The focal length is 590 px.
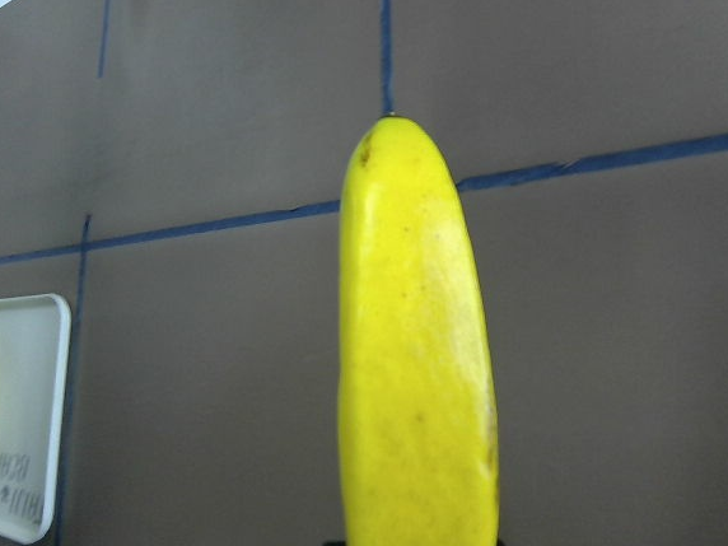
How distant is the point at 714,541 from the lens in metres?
0.31

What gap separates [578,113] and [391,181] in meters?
0.28

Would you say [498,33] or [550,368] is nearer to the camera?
[550,368]

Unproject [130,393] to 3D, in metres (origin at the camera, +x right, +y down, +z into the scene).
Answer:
(-0.230, 0.119, 0.581)

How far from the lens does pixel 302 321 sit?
0.47m

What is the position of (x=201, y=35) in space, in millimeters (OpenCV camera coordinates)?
(-166, -244, 596)

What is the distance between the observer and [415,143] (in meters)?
0.15

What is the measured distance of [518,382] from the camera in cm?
37.3

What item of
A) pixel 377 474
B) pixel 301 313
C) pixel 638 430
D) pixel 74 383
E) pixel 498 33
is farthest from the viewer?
pixel 74 383

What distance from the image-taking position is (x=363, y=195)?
0.449 ft

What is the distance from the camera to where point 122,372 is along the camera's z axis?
0.59 metres

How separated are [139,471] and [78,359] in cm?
15.8

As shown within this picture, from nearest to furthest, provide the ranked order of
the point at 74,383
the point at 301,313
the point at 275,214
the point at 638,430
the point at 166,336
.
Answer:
the point at 638,430
the point at 301,313
the point at 275,214
the point at 166,336
the point at 74,383

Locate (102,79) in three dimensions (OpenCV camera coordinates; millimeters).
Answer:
(-310, -230, 690)

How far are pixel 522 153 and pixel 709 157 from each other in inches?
4.27

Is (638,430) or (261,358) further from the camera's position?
(261,358)

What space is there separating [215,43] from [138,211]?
0.19 m

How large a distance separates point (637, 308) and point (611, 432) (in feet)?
0.24

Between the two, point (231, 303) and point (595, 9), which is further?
point (231, 303)

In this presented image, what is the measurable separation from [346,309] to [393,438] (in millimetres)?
29

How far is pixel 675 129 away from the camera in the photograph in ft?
1.12

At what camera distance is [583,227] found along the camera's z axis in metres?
0.36

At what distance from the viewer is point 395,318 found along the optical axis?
0.406ft
